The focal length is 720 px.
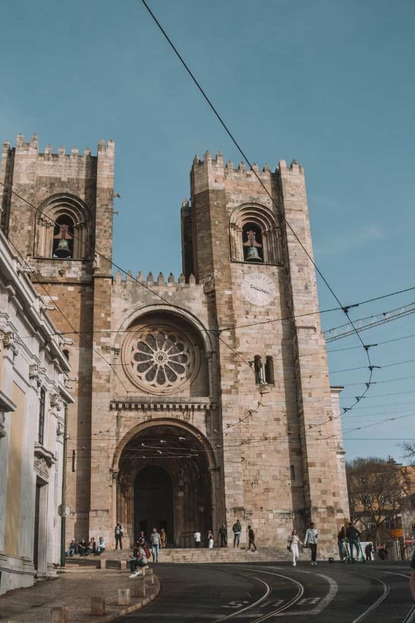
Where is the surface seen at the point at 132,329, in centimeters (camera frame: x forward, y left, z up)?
(3722, 389, -94)

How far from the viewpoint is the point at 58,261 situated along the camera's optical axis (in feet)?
121

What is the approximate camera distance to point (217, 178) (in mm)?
40274

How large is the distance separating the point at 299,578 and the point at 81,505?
51.7ft

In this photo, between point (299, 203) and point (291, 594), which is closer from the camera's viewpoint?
point (291, 594)

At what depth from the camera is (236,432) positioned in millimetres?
34720

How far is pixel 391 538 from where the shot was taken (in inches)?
2512

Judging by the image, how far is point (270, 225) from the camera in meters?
40.7

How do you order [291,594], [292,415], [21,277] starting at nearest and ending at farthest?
[291,594] → [21,277] → [292,415]

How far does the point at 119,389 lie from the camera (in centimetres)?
3569

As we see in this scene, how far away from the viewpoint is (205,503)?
35989mm

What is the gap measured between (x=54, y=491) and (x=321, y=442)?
15505mm

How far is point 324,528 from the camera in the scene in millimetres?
32898

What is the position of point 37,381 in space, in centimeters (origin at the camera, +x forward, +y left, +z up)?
(2109, 506, -207)

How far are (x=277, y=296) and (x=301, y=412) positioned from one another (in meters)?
6.52

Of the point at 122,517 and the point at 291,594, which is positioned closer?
the point at 291,594

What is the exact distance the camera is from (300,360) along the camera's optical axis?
118 feet

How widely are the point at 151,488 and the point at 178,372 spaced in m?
7.04

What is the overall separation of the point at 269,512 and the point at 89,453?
9050mm

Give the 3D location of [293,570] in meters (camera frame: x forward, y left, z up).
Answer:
(22.13, -2.68, -8.06)

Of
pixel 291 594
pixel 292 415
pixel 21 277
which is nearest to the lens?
pixel 291 594

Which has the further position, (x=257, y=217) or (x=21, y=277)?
(x=257, y=217)

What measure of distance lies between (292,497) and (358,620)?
24.5 metres
